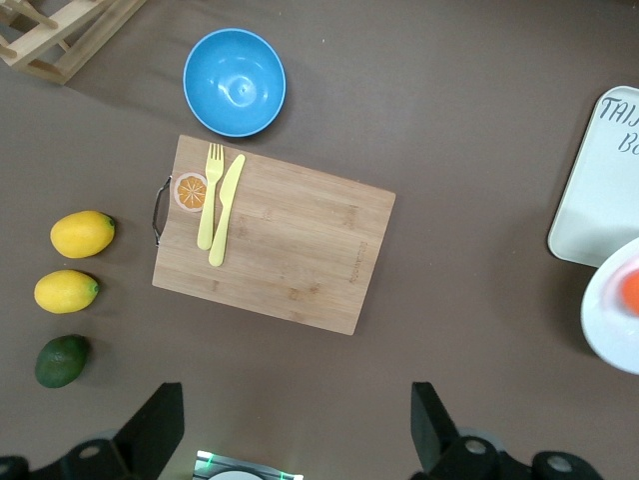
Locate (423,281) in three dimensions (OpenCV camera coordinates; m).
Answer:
(0.163, 0.060, 0.623)

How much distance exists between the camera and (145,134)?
56.9cm

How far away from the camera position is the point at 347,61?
1.815 ft

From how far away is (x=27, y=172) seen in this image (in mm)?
577

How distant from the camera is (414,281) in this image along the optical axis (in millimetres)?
623

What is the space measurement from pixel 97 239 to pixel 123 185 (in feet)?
0.294

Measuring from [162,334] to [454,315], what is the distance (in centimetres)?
48.2

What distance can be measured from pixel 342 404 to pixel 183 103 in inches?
21.52

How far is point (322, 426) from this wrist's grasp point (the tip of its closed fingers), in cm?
57.0

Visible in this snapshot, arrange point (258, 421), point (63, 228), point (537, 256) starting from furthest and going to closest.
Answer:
point (258, 421)
point (537, 256)
point (63, 228)

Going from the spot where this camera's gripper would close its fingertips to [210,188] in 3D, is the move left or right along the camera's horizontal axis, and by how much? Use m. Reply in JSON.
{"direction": "left", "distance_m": 0.156}

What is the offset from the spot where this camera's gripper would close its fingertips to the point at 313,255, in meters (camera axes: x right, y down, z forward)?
(-0.005, -0.045, 0.432)

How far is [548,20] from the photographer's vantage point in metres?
0.546

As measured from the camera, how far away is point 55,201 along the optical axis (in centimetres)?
58.6

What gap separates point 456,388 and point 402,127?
44.4 cm

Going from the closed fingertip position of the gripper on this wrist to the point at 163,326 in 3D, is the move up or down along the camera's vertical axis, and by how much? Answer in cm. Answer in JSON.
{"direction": "down", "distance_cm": 7.2}

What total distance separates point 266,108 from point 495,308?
478 millimetres

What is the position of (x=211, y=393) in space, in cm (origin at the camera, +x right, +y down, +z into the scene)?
(-19.0, 25.4, 65.7)

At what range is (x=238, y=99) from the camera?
0.551m

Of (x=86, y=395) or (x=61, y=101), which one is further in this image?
(x=86, y=395)

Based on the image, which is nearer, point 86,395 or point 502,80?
point 502,80

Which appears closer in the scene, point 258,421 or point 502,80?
point 502,80

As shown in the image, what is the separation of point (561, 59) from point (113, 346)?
82.4 cm

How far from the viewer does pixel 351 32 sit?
54.5 cm

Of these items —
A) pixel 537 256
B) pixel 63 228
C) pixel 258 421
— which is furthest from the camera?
pixel 258 421

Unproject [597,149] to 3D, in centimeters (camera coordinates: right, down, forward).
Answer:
(41.7, -14.3, 58.1)

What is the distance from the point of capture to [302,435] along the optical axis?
67.6 cm
